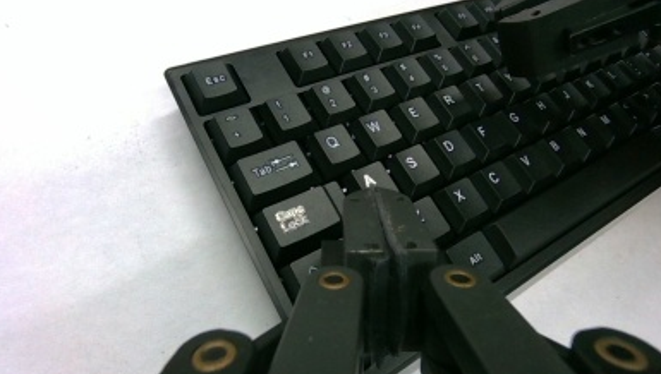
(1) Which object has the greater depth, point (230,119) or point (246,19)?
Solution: point (246,19)
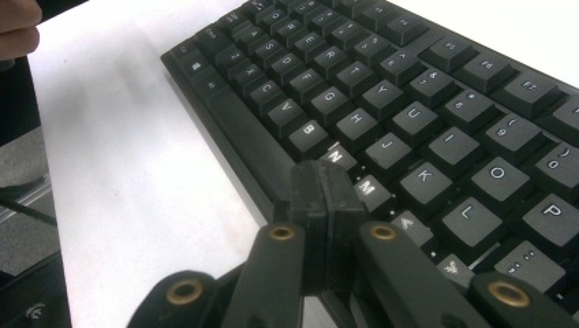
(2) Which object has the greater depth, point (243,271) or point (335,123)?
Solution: point (335,123)
